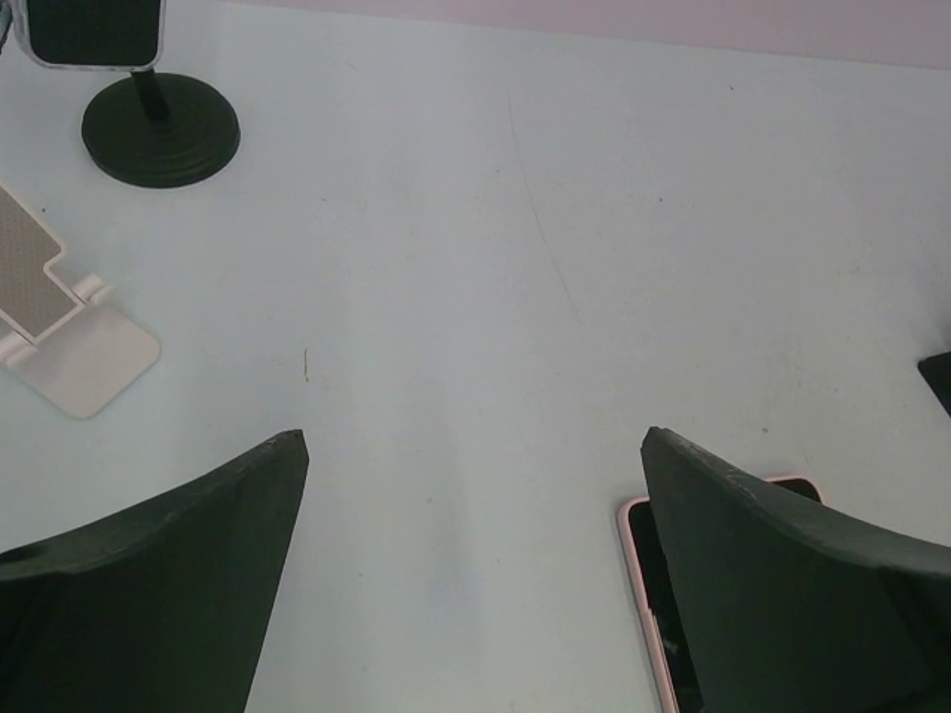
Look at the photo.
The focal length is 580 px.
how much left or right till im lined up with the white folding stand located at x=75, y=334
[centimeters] Left 25.9 centimeters
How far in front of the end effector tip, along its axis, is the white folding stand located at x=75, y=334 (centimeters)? 16.9 centimeters
